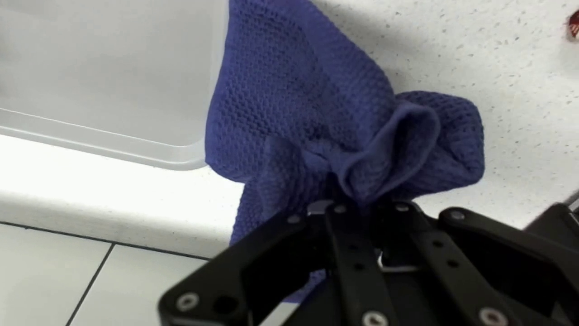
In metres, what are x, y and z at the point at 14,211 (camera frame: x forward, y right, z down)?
(0.438, -0.369, 0.069)

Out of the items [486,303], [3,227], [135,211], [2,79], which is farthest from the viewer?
[3,227]

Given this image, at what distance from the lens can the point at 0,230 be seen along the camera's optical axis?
0.45 m

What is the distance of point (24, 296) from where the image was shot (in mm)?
402

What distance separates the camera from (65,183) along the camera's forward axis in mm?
392

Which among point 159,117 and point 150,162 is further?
point 150,162

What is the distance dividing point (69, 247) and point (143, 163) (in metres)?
0.23

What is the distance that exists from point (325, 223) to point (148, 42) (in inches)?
8.82

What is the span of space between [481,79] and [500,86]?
0.02 metres

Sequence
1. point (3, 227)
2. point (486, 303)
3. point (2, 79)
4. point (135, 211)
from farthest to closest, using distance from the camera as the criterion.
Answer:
point (3, 227)
point (135, 211)
point (2, 79)
point (486, 303)

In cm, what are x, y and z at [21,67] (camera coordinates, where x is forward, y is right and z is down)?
(28.6, -23.5, -8.0)

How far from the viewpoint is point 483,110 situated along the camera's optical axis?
28.0 cm

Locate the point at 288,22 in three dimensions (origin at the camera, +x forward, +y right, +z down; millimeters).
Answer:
(181, -2, -75)

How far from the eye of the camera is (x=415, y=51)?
25.1cm

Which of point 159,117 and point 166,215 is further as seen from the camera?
point 166,215

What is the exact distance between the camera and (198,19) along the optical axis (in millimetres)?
246

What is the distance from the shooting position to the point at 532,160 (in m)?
0.31

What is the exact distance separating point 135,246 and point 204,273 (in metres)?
0.44

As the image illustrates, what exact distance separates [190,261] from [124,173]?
16.7 cm

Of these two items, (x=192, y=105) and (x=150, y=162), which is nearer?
(x=192, y=105)

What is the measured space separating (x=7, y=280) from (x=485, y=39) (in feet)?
1.89

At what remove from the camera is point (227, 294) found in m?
0.08

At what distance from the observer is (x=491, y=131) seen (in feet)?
0.96
